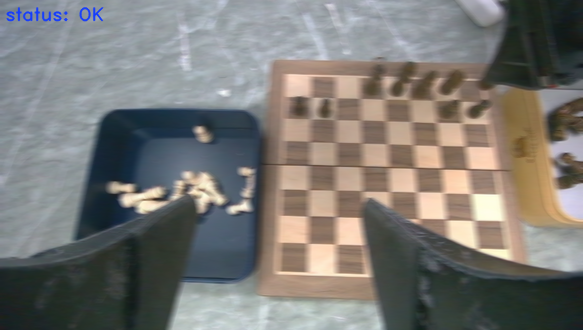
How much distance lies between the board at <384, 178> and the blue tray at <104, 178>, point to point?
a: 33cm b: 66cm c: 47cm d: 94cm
a
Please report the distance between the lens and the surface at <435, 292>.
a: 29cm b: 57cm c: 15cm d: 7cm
d
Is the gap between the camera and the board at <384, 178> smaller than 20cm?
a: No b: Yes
a
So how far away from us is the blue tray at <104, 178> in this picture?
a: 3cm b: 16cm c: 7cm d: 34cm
d
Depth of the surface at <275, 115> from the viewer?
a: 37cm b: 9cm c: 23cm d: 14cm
a
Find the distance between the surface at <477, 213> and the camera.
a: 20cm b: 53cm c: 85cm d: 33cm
d
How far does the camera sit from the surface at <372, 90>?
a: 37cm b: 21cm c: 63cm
a
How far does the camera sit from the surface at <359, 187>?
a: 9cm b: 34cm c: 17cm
b
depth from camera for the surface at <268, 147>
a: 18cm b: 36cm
b
